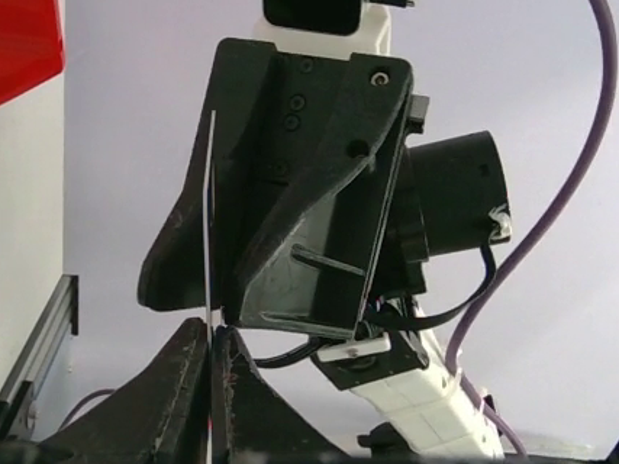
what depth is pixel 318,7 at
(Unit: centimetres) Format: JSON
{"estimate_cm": 25.8}
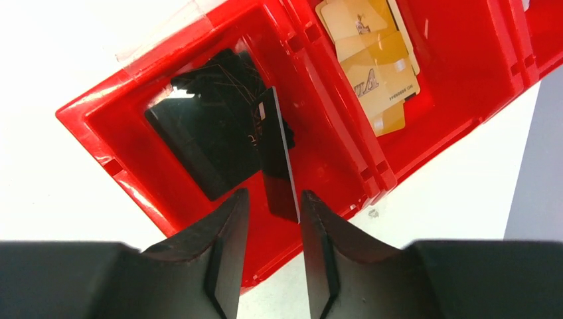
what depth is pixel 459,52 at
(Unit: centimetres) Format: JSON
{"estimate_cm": 21.0}
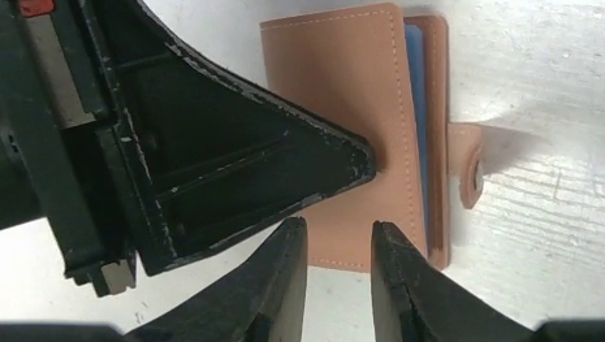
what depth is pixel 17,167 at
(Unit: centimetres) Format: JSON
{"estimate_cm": 15.7}
